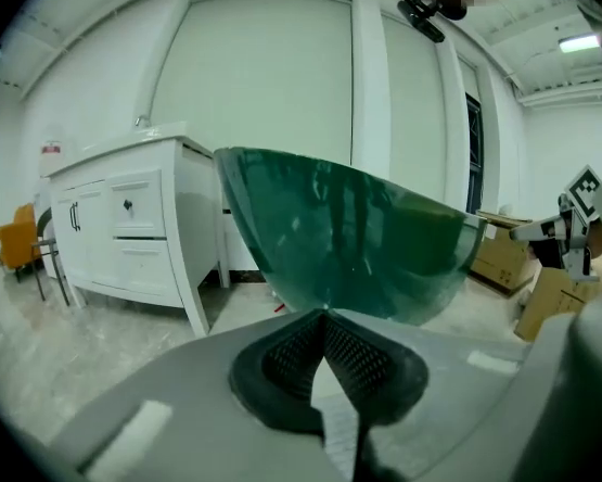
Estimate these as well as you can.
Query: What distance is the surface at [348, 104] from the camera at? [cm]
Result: Close to 92.2cm.
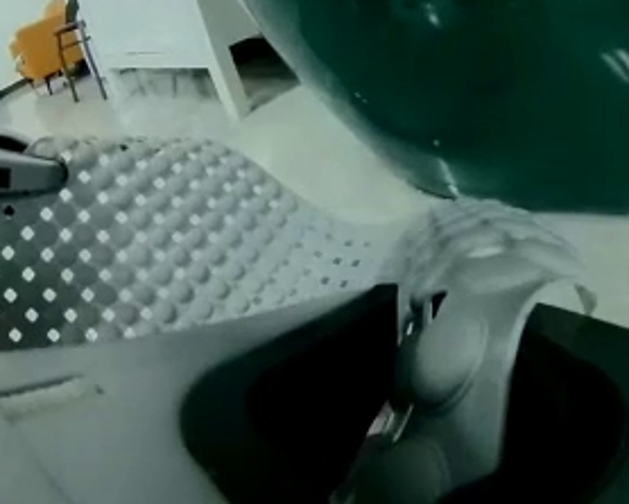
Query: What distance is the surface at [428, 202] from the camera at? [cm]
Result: Close to 48.4cm.
